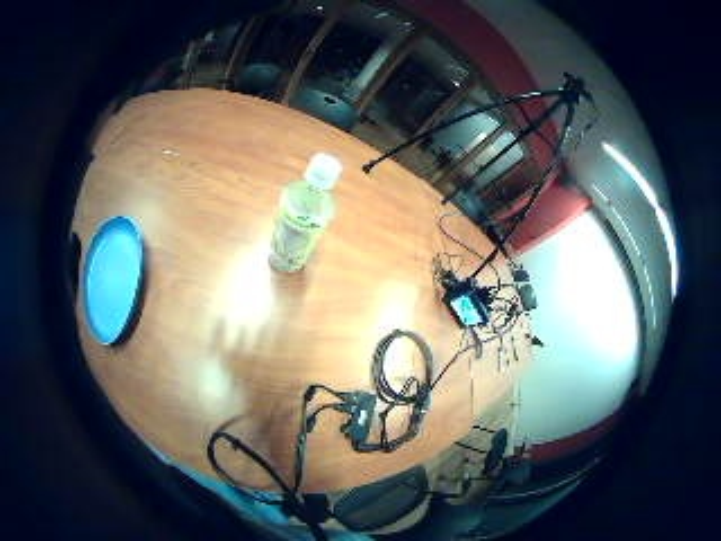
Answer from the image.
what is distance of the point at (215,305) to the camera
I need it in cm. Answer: ~20.5 cm.
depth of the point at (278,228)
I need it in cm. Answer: ~20.9 cm.
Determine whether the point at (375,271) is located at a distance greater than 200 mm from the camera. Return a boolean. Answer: True
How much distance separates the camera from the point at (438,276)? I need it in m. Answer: ~0.526 m.
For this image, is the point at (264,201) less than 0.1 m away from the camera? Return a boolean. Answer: False
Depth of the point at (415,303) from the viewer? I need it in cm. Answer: ~42.7 cm.
